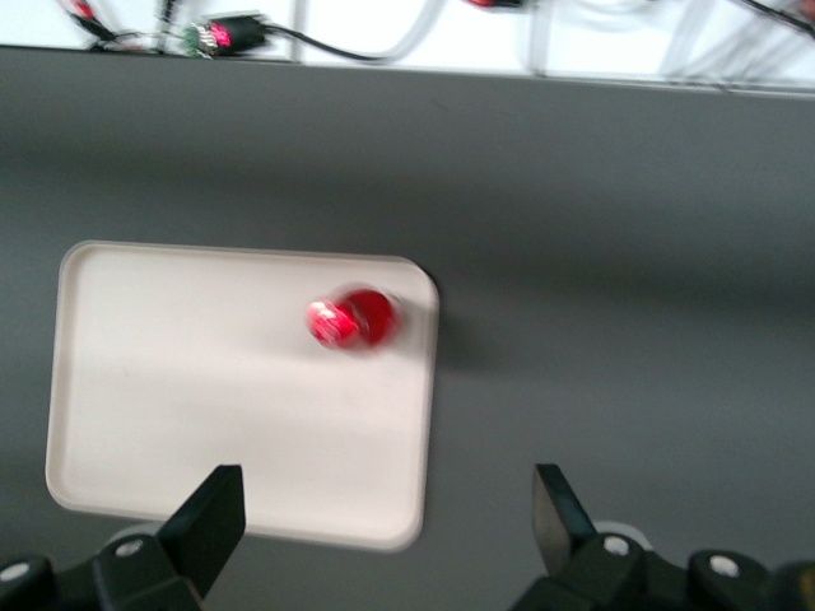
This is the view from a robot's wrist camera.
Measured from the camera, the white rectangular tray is 49.1 cm away.
